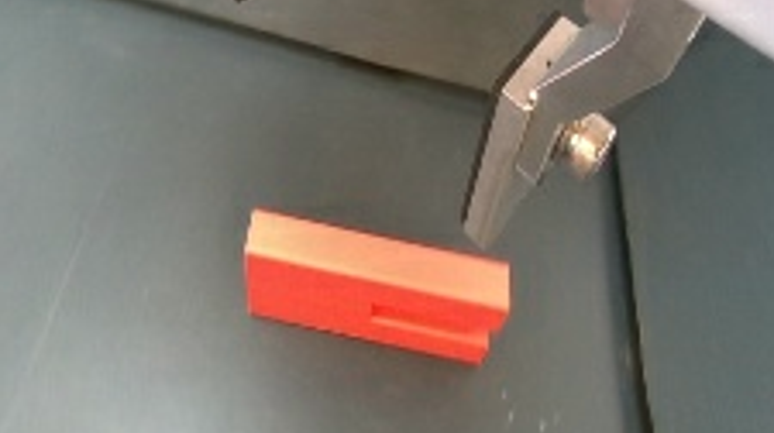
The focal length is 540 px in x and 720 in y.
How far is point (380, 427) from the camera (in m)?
0.214
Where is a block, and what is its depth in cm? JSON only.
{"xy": [311, 276], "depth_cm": 20.4}
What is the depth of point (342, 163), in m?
0.274
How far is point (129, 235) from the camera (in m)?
0.244
